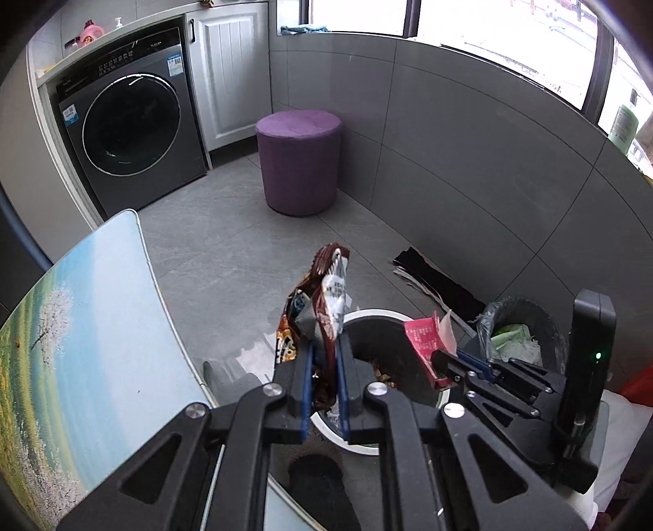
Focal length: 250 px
the brown wrapper at (327, 302) camera distance = 0.114 meters.
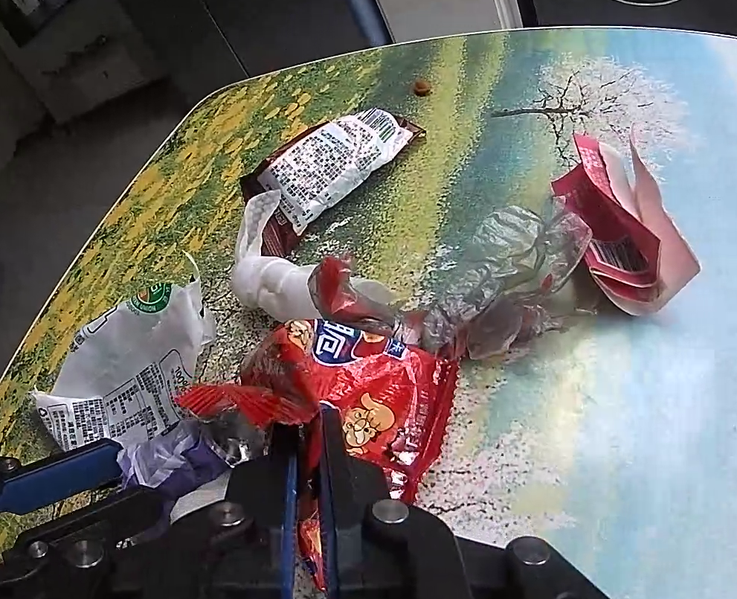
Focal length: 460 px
the red snack bag at (369, 382) camera distance = 0.130 meters.
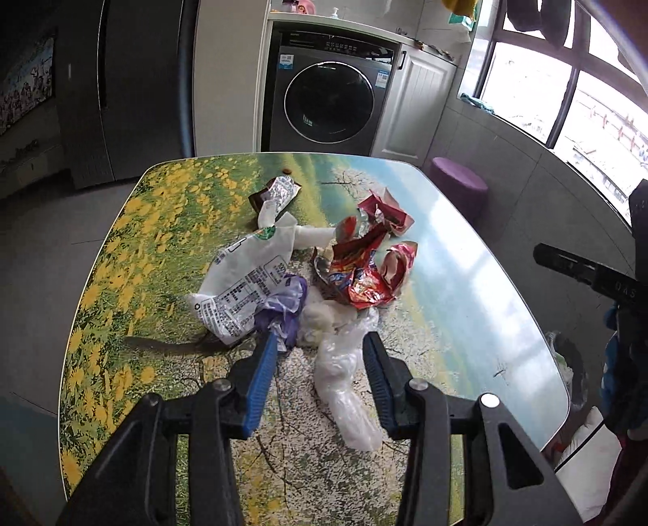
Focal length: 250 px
the printed table at (466, 283) camera distance = 0.284 meters.
